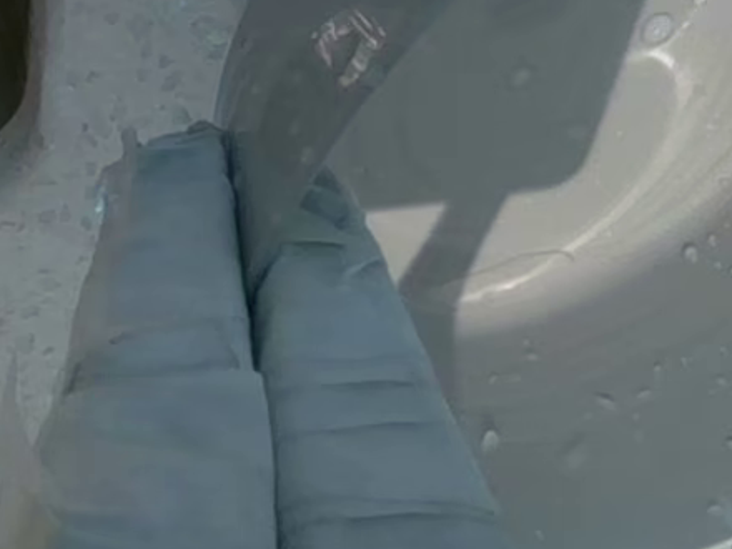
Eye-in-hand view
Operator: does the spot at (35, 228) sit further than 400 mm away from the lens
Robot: No.
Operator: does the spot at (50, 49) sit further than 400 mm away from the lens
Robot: No.
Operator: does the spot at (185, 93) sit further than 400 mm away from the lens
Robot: No.
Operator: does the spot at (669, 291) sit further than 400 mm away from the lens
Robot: No.
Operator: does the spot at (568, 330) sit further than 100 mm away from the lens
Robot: Yes.
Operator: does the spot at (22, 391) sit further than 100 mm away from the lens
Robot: Yes.
